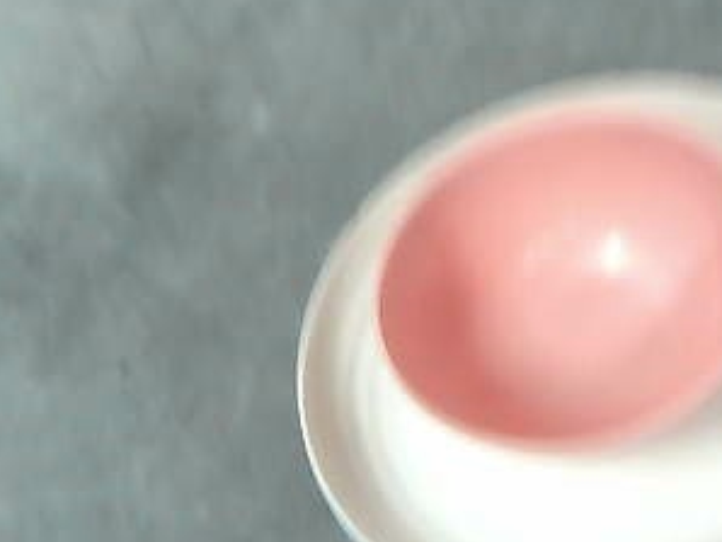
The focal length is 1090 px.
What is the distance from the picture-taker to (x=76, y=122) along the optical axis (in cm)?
56.5

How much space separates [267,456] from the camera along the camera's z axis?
42.6cm

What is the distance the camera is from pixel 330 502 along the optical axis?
38.2 cm

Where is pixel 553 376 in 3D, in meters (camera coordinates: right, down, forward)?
(0.067, 0.038, 0.394)

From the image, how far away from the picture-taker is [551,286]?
16.23 inches

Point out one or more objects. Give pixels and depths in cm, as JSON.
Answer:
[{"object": "plate", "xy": [604, 531], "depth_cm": 35.9}, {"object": "bowl", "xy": [572, 269], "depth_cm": 41.4}]

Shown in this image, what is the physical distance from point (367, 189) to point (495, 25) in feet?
0.291

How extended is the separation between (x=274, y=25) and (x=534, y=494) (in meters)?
0.275

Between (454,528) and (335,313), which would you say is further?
(335,313)

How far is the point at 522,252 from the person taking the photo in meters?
0.411

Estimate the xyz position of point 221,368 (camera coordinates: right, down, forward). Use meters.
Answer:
(-0.058, 0.041, 0.453)

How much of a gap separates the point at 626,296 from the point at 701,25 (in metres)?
0.115

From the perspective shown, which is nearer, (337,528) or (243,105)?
(337,528)

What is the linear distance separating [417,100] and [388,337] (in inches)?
5.93

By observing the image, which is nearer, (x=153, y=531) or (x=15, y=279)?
(x=153, y=531)

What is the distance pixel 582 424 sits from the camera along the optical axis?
36.5 cm

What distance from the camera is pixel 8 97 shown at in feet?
1.964

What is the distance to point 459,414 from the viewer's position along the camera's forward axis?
1.166ft
